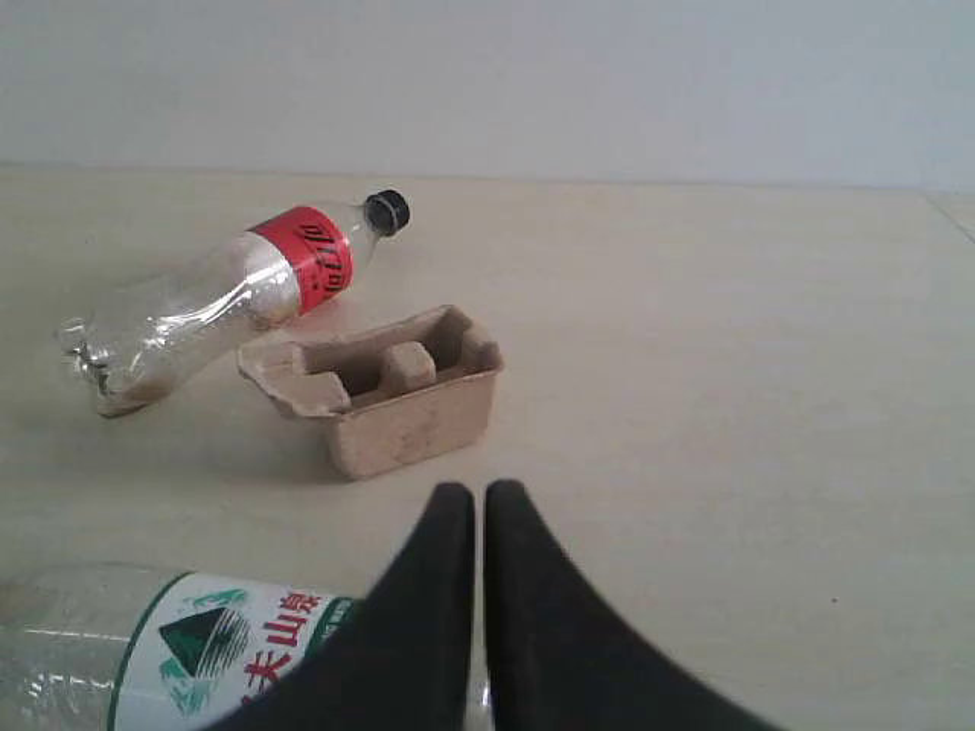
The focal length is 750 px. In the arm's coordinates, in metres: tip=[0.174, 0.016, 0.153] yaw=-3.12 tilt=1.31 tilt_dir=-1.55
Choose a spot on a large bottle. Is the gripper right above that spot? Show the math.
Large bottle: at (168, 648)
Going straight down, the gripper lands: below the picture
Gap right in the picture: about -0.094 m
Gap up in the picture: about 0.053 m
Picture right, in the arm's axes = (cos(yaw), sin(yaw)) = (cos(-3.12), sin(-3.12)) = (-1.000, -0.022)
Picture up, in the arm's axes = (-sin(yaw), cos(yaw)) = (0.022, -1.000)
Move = gap right * picture right + gap up * picture up = -0.094 * (-1.000, -0.022) + 0.053 * (0.022, -1.000) = (0.095, -0.051) m
Target = tip + move = (0.174, 0.016) + (0.095, -0.051) = (0.269, -0.035) m
Length of the move = sqrt(0.095^2 + (-0.051)^2) = 0.108 m
Lined up (within 0.02 m)? 0.108 >= 0.02, so no
